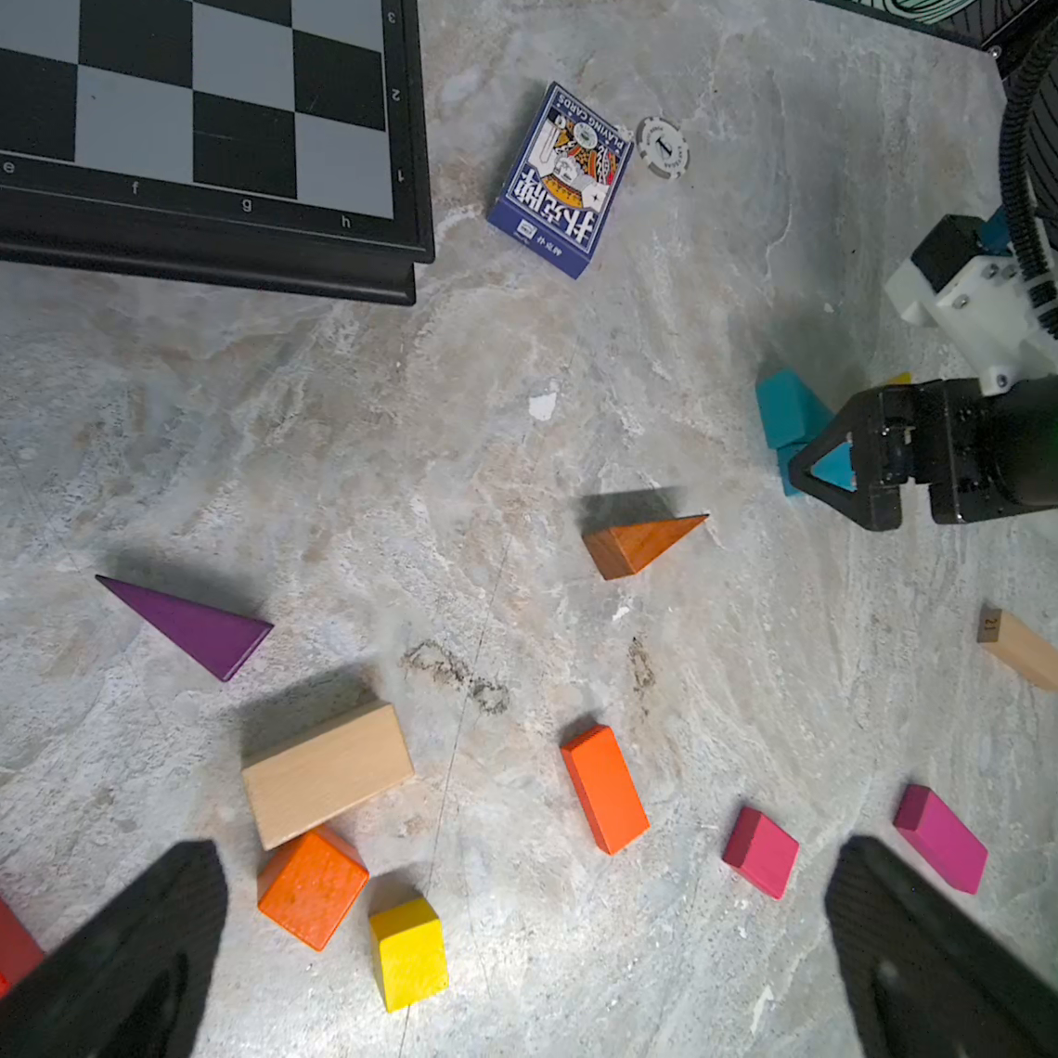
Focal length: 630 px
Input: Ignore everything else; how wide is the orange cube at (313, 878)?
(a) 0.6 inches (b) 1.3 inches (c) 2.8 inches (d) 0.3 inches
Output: b
